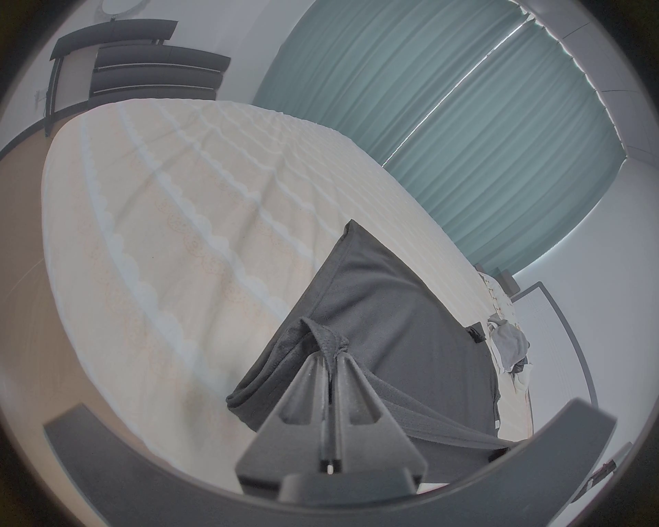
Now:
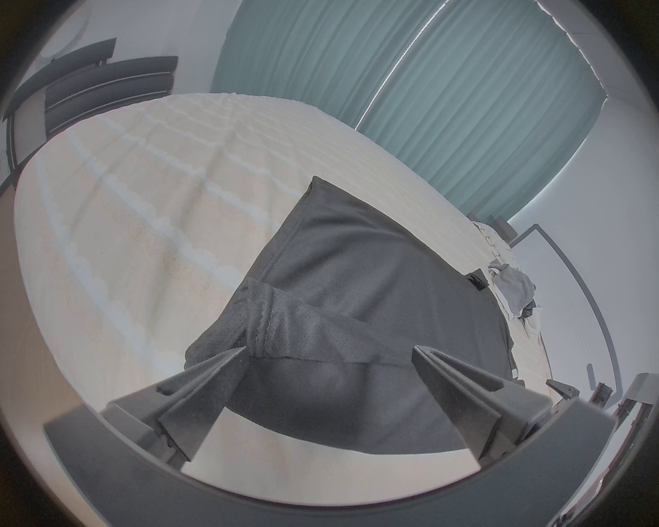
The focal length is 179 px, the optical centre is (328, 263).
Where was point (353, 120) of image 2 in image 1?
[382, 157]
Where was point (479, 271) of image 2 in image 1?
[478, 324]
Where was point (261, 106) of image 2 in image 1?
[304, 132]
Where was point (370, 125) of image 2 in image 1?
[397, 165]
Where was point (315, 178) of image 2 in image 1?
[352, 222]
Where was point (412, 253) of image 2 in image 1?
[424, 303]
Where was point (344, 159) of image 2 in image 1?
[374, 200]
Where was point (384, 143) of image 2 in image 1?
[407, 184]
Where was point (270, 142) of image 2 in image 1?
[313, 175]
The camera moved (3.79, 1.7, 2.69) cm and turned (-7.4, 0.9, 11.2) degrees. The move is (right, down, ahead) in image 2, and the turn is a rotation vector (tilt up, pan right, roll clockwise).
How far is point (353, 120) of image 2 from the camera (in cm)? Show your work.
In image 1: (382, 157)
Lens distortion: too large to triangulate
Depth by eye ≈ 124.4 cm
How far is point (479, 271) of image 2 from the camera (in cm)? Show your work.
In image 1: (478, 324)
Lens distortion: too large to triangulate
Depth by eye ≈ 44.4 cm
